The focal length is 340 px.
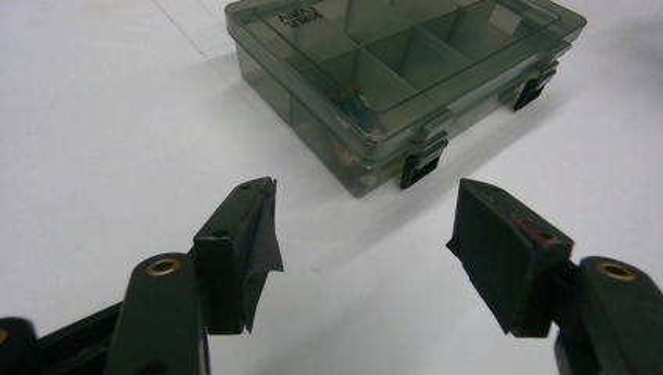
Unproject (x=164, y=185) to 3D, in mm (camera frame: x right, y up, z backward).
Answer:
(-86, 1, -176)

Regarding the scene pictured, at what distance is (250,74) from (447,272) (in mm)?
165

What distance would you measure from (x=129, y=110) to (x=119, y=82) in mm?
29

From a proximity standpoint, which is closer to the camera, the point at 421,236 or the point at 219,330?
the point at 219,330

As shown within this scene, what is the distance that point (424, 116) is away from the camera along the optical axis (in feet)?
0.512

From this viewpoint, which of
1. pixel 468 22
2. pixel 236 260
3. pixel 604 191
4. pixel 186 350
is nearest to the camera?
pixel 186 350

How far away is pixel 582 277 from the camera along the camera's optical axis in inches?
2.49

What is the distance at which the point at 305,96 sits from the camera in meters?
0.168

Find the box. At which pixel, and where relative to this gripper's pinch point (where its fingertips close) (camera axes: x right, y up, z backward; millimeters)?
(391, 86), offset (23, 61, -72)

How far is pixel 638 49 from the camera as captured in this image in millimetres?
314

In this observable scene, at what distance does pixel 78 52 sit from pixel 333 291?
236 millimetres

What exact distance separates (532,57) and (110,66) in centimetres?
26.6

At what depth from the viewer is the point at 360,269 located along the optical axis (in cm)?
16.0

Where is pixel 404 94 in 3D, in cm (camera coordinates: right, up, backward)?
(3.8, 4.8, -17.4)

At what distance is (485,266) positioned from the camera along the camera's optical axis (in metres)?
0.085

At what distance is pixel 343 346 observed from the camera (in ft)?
0.457

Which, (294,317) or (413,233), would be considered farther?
(413,233)

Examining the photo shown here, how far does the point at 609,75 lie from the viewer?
282 mm
